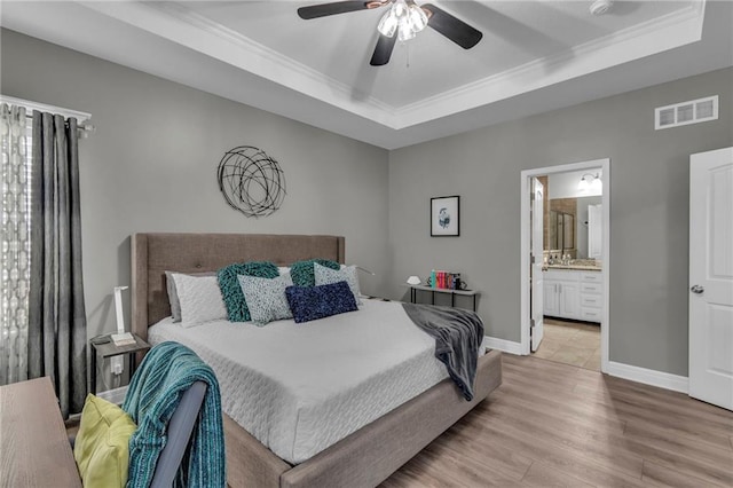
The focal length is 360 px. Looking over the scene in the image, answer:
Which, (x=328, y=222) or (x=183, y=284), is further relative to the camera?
(x=328, y=222)

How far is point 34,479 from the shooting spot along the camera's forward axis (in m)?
0.86

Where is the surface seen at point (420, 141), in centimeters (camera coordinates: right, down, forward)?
(75, -141, 492)

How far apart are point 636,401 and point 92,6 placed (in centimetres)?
478

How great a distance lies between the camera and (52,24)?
2342 mm

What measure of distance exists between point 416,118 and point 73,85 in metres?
3.20

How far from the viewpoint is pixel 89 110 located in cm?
271

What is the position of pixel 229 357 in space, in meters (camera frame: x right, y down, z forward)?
(-0.76, 0.63, 1.97)

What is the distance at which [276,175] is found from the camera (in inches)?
154

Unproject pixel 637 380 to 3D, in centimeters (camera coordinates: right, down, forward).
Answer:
(250, 126, 329)

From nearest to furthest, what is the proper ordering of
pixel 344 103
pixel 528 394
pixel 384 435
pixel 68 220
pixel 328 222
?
pixel 384 435, pixel 68 220, pixel 528 394, pixel 344 103, pixel 328 222

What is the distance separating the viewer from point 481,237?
14.4 feet

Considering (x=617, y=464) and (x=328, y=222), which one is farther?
(x=328, y=222)

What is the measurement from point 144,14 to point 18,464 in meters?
2.63

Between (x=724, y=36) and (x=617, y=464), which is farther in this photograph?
(x=724, y=36)

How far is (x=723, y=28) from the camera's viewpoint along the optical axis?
239 cm

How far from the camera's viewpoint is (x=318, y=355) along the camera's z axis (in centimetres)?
200

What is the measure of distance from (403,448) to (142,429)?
145cm

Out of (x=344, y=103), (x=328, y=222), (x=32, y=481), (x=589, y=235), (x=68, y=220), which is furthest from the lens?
(x=589, y=235)

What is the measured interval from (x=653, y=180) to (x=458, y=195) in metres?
1.95

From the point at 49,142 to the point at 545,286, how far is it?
252 inches

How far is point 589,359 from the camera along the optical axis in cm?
393

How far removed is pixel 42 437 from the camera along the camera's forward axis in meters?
1.04
